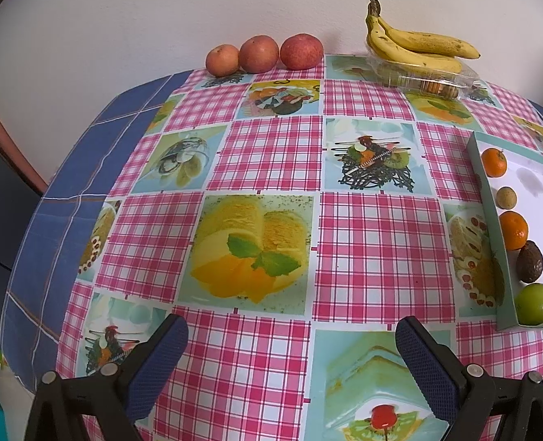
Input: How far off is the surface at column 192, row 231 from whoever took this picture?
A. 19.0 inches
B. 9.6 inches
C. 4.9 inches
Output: B. 9.6 inches
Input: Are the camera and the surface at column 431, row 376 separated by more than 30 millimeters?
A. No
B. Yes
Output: B. Yes
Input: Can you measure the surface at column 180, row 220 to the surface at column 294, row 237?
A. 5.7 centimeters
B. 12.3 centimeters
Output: B. 12.3 centimeters
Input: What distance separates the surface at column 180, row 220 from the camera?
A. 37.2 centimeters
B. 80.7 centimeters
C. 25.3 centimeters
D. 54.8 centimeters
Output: C. 25.3 centimeters
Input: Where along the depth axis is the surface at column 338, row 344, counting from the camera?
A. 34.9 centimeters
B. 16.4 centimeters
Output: B. 16.4 centimeters
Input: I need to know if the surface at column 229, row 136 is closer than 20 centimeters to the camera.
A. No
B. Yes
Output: A. No
